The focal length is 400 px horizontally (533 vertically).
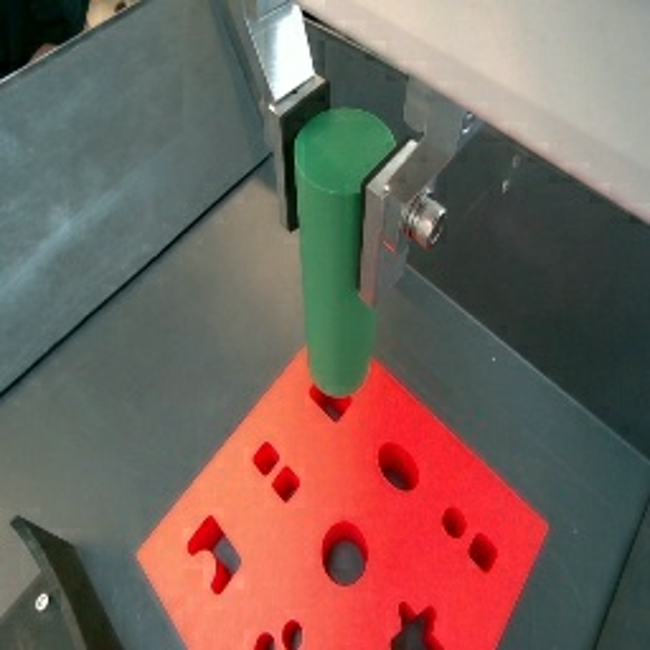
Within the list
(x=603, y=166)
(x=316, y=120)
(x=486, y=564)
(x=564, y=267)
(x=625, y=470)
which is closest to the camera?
(x=603, y=166)

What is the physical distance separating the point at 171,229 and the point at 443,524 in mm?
417

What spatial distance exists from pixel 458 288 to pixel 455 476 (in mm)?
177

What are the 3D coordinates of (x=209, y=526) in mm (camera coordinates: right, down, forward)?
(-90, 125, 326)

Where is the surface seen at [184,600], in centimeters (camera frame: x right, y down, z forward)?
(-10.0, 15.5, 29.3)

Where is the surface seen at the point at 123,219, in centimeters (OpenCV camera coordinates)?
(-24.4, -9.9, 49.4)

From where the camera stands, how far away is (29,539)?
0.30 metres

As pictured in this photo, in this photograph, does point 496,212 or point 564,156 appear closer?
point 564,156

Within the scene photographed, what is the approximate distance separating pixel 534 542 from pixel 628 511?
0.411 ft

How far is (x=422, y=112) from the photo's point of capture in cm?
10.6

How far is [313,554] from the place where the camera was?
303mm

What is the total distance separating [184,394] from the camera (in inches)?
16.79

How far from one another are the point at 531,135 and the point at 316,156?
0.223 ft

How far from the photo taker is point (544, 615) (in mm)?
320

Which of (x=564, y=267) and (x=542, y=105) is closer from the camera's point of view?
(x=542, y=105)

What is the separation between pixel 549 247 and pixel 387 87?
19.2 cm

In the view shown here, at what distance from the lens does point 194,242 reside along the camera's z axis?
52.4 centimetres

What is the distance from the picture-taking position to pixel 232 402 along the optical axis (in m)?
0.42

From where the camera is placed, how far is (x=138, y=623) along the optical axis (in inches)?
13.12

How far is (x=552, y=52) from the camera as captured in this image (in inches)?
2.37

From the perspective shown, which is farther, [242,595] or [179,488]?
[179,488]

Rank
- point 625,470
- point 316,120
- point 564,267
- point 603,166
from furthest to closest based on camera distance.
1. point 625,470
2. point 564,267
3. point 316,120
4. point 603,166

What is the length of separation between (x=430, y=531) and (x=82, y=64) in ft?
1.75
